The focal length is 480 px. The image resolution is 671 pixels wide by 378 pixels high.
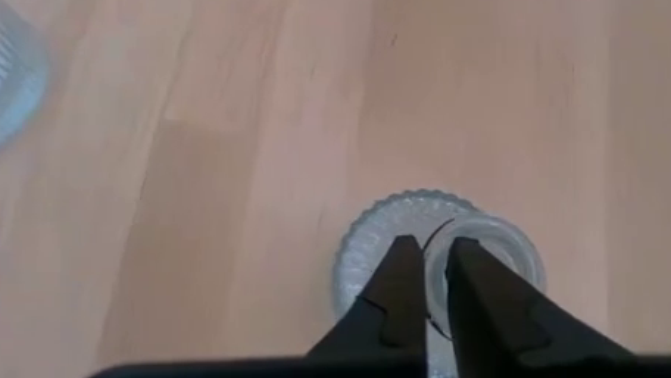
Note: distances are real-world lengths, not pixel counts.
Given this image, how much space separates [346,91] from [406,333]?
0.194m

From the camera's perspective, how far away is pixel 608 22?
0.879 ft

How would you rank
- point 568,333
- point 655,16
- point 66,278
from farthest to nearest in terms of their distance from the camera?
point 655,16 > point 66,278 > point 568,333

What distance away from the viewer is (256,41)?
0.249 m

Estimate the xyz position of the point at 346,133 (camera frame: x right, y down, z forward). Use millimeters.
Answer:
(6, -28, 240)

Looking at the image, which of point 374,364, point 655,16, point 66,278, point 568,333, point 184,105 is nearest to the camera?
point 374,364

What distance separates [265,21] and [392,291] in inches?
8.17

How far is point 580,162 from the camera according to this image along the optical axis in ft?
0.805

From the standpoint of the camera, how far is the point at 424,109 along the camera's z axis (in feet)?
0.808

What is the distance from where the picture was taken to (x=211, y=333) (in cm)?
21.4

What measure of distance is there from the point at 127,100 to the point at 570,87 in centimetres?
23.0

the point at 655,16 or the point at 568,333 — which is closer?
the point at 568,333

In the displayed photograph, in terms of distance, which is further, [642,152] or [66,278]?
[642,152]

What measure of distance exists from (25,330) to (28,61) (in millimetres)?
116

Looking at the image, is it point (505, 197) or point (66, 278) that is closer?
point (66, 278)

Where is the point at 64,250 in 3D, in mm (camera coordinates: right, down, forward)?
(-116, 27, 219)

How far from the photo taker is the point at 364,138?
24.0 centimetres

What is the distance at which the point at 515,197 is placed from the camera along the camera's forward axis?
0.783ft

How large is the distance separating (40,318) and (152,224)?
0.057 meters

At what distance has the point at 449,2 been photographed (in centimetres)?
26.3

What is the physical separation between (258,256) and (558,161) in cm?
16.1

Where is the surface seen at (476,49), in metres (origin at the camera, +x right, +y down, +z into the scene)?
(0.078, -0.077, 0.257)

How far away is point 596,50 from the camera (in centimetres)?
26.3
